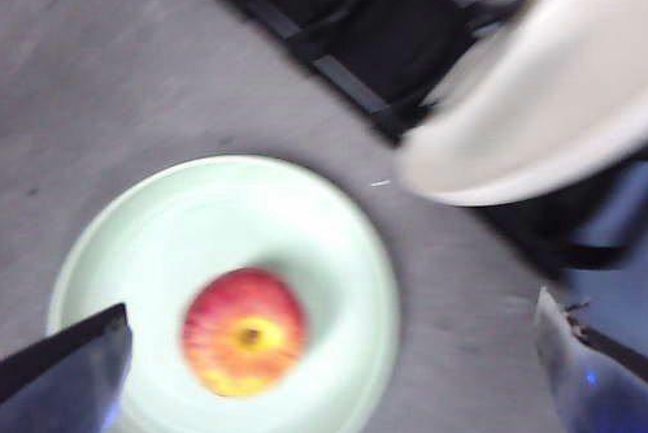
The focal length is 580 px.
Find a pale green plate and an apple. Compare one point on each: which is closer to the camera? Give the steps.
Pale green plate: pixel (209, 216), depth: about 37.5 cm
Apple: pixel (244, 332), depth: about 30.9 cm
Comparison: 30.9 < 37.5
Closer: apple
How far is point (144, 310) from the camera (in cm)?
35.9
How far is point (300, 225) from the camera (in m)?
0.382
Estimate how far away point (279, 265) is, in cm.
38.2
